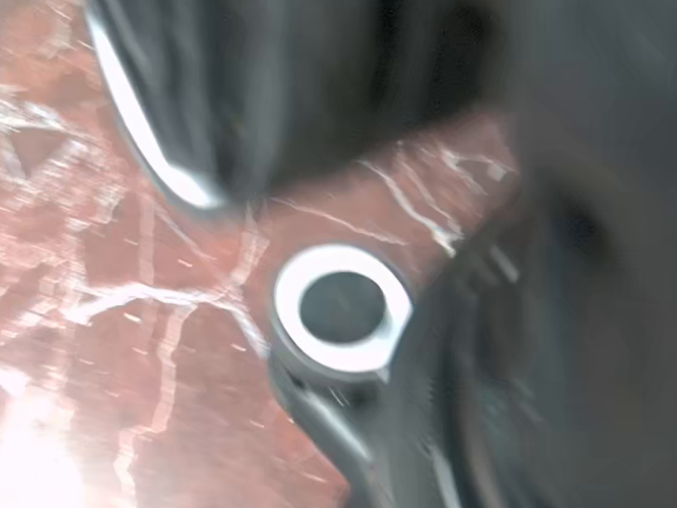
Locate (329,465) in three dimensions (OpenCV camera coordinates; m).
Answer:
(-0.005, 0.080, 0.222)

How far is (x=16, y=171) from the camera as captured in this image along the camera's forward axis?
0.297 metres

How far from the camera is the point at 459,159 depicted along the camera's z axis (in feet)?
1.011

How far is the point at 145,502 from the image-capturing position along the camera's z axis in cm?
20.9

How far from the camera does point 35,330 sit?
24.6 centimetres

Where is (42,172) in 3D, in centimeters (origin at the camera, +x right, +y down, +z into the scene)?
(-16.9, -4.3, 29.7)

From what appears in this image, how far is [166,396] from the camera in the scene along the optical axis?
0.765 ft

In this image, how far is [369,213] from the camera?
0.289 meters

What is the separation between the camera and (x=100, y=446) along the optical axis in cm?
21.9

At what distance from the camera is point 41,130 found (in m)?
0.314

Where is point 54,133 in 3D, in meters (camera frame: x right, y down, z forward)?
(-0.169, -0.066, 0.312)

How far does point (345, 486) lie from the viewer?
0.218 meters
